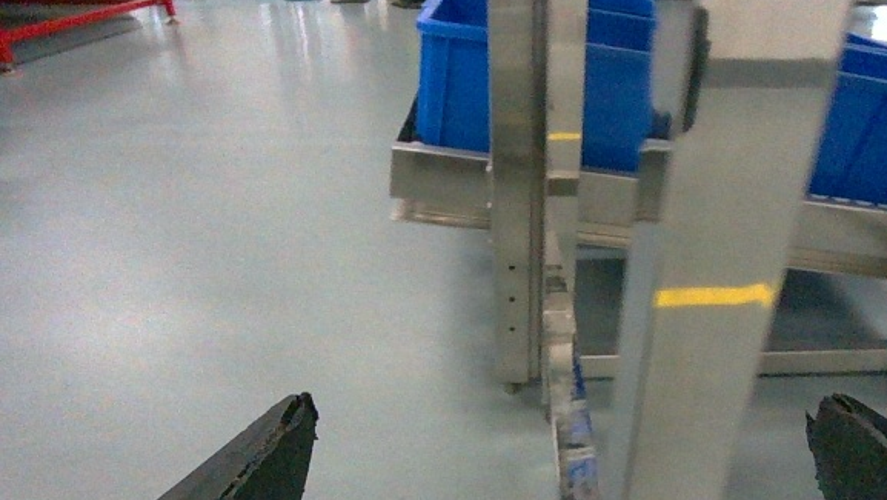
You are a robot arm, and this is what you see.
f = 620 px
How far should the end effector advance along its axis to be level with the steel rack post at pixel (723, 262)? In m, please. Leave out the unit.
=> 0.078
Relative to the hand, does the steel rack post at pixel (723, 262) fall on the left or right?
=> right
